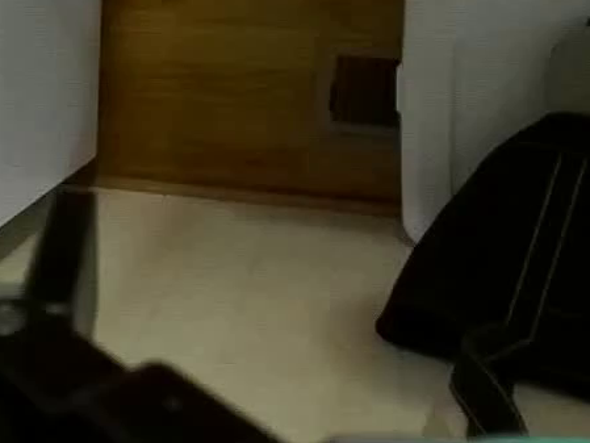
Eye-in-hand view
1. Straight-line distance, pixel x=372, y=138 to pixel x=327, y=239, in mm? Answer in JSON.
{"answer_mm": 180}
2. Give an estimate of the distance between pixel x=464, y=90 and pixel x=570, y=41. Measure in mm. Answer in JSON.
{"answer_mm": 130}
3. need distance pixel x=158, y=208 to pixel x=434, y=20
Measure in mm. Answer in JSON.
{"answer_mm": 451}
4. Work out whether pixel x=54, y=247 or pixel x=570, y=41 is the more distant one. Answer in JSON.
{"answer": "pixel x=570, y=41"}
